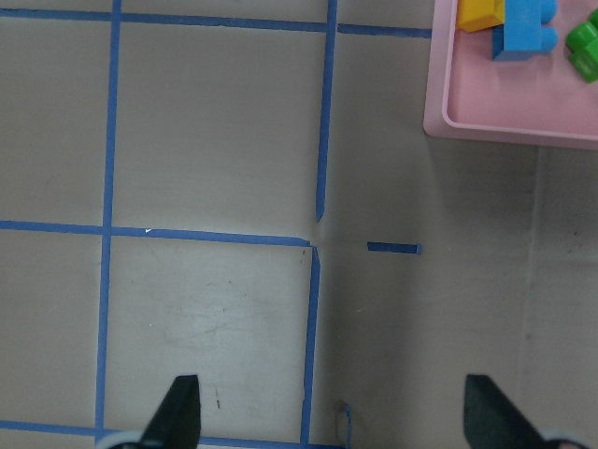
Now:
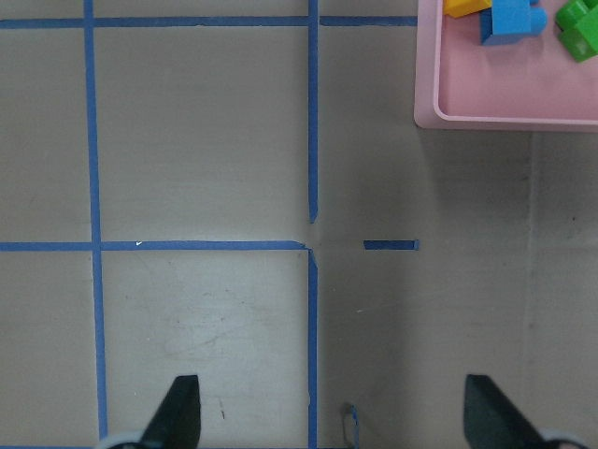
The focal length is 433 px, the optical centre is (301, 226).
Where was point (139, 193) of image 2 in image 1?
[152, 181]
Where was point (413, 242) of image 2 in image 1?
[416, 247]
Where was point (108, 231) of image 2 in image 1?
[119, 217]
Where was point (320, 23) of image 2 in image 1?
[337, 30]
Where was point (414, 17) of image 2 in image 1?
[429, 29]
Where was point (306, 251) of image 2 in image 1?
[310, 248]
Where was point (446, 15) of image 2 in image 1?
[459, 29]
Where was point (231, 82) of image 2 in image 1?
[248, 81]
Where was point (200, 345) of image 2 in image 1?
[200, 334]
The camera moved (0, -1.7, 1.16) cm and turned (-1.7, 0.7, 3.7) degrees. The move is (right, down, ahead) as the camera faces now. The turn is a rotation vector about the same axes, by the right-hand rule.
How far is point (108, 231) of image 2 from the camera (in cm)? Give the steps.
In image 1: (119, 217)
Lens distortion: small
With the camera's turn undone = (119, 217) rotated by (1.7, -0.7, -3.7) degrees = (112, 216)
Disparity in y = 216 − 231 = -15 px
Pixels from centre = 216 − 226 = -10 px
Depth = (focal length × move down − pixels from centre × move ahead) / disparity = (433 × (-1.7) − (-10) × 1.16) / (-15) = (-736.1 − (-11.6)) / (-15) = -724.5 / (-15) = 48.3 cm
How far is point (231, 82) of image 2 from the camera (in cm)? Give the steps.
In image 1: (248, 81)
Lens distortion: small
With the camera's turn undone = (248, 81) rotated by (1.7, -0.7, -3.7) degrees = (232, 70)
Disparity in y = 70 − 82 = -12 px
Pixels from centre = 70 − 226 = -156 px
Depth = (focal length × move down − pixels from centre × move ahead) / disparity = (433 × (-1.7) − (-156) × 1.16) / (-12) = (-736.1 − (-180.96)) / (-12) = -555.14 / (-12) = 46.3 cm
